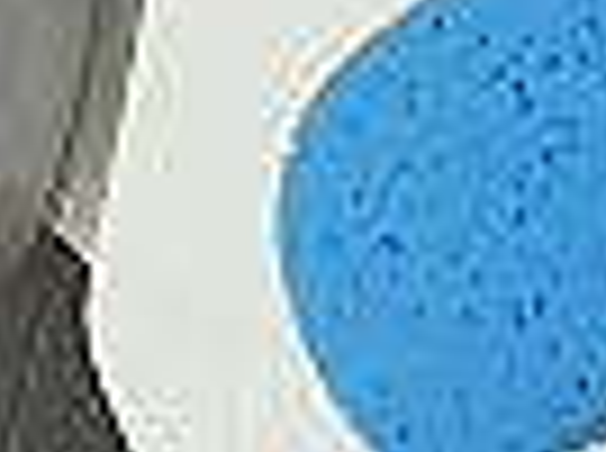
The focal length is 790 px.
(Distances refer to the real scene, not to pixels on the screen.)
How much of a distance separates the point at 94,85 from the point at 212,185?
0.106 meters

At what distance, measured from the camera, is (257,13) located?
38.0cm

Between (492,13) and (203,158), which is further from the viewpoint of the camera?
(203,158)

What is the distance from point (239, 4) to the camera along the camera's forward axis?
392 millimetres

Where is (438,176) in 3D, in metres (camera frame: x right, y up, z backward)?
(0.031, 0.011, -0.180)

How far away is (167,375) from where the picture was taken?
39.4 cm

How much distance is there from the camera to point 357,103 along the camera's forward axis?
19.7cm

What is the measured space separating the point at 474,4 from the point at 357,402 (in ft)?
0.325

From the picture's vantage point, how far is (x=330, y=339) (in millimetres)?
203

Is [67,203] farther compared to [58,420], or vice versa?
[58,420]

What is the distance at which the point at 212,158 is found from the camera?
1.363 feet

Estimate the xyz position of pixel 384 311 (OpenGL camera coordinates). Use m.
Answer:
(0.020, -0.021, -0.191)

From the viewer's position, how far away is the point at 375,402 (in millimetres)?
192

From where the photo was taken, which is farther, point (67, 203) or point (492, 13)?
point (67, 203)

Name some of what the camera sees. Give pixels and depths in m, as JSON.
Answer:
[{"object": "lid", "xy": [248, 31], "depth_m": 0.388}]

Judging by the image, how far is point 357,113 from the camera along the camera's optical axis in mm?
197

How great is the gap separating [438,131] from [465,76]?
1.4 centimetres
